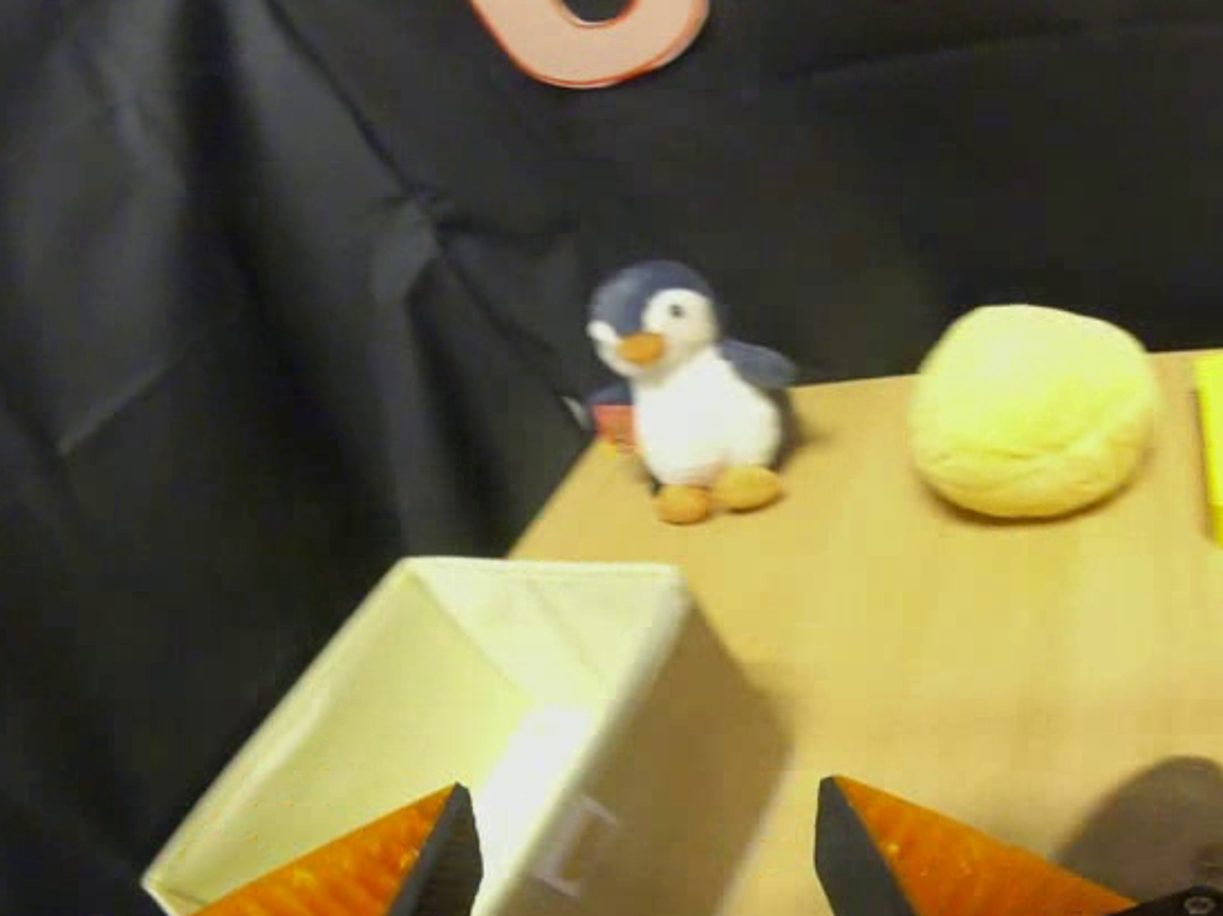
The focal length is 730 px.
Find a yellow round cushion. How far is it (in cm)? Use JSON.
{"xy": [1038, 390], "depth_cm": 39.4}
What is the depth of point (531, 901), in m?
0.212
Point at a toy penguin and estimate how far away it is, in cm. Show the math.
Pixel: (711, 379)
Edge pixels: (633, 410), (779, 354)
Apparent size = √((779 - 633)² + (410 - 354)²) = 156 px
Actual size ≈ 13.0 cm
Distance = focal length × actual size / apparent size = 730 × 13.0 / 156 = 60.8 cm
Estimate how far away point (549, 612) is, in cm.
36.5
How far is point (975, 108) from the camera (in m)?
0.499
